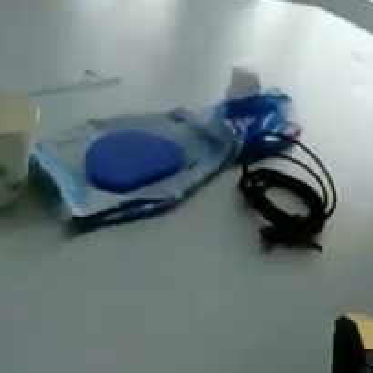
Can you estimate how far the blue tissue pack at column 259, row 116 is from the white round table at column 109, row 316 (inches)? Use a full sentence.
Taking depth into account, the white round table at column 109, row 316 and the blue tissue pack at column 259, row 116 are 12 in apart.
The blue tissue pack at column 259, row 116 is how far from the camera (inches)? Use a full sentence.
Measured from the camera, the blue tissue pack at column 259, row 116 is 19 in away.
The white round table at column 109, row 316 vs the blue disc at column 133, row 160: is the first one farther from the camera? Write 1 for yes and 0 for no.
0
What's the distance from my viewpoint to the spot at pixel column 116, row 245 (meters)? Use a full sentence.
The range from the camera to the spot at pixel column 116, row 245 is 0.31 m.
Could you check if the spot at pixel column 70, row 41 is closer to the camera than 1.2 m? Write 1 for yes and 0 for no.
1
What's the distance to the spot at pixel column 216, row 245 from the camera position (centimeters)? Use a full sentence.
Measured from the camera, the spot at pixel column 216, row 245 is 33 cm away.
